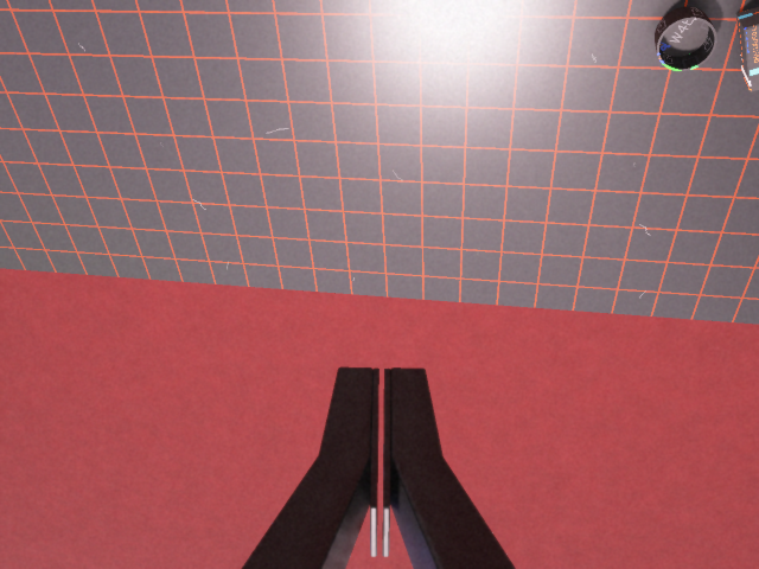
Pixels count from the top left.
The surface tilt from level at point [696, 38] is 1 deg.
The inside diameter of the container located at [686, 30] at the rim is 1.1 inches.
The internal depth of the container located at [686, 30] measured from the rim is 0.6 inches.
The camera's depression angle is 46 deg.
